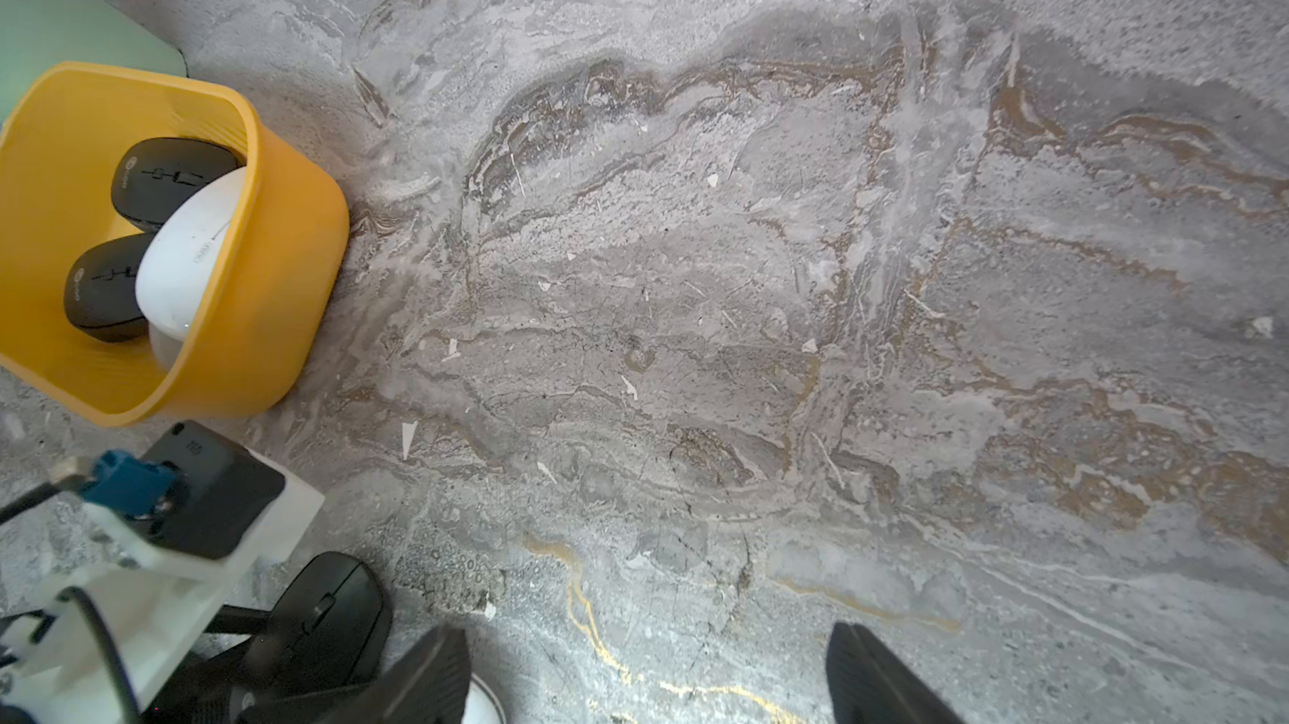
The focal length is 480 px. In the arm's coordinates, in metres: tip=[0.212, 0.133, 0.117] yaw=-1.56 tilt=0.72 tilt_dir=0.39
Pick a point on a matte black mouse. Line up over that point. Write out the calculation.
Matte black mouse: at (320, 646)
Going straight down, the gripper lands at: (735, 563)
Error right in the picture: about -0.185 m
Error up in the picture: about -0.040 m
Picture right, in the arm's axes = (cos(yaw), sin(yaw)) = (cos(-1.56), sin(-1.56)) = (0.011, -1.000)
Picture up, in the arm's axes = (-sin(yaw), cos(yaw)) = (1.000, 0.011)
Move = error right * picture right + error up * picture up = -0.185 * (0.011, -1.000) + (-0.040) * (1.000, 0.011) = (-0.042, 0.185) m
Target = tip + move = (0.212, 0.133) + (-0.042, 0.185) = (0.170, 0.318) m
Distance to move = sqrt((-0.042)^2 + 0.185^2) = 0.190 m
Already lined up (within 0.02 m)? 0.190 >= 0.02, so no
